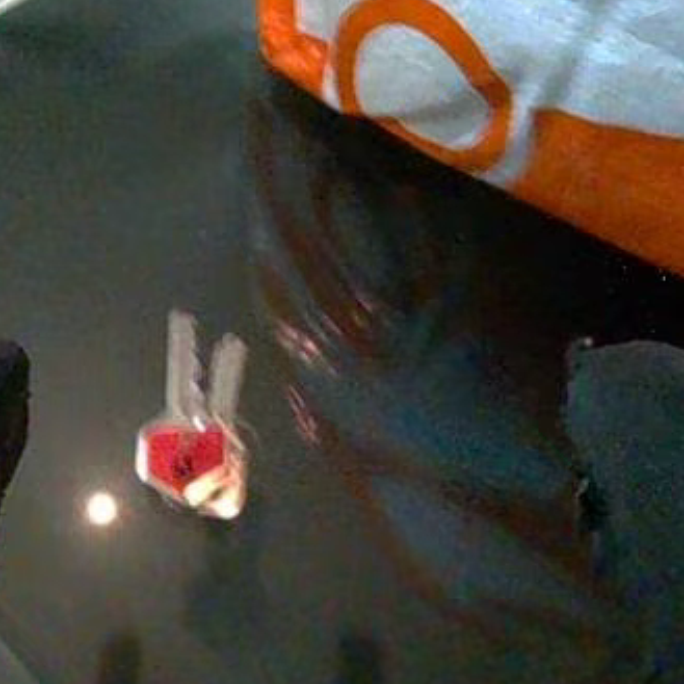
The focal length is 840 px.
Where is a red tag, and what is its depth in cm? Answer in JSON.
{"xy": [186, 454], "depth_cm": 20.4}
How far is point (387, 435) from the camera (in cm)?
21.6
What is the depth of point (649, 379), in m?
0.08
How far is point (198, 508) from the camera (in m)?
0.20
